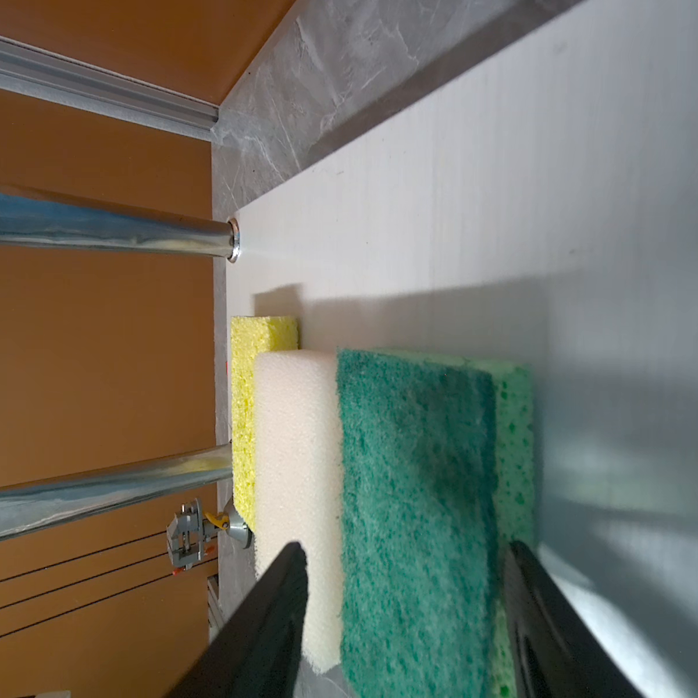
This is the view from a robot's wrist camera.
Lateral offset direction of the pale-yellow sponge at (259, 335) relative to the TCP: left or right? left
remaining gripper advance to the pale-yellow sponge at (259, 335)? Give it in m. about 0.129 m
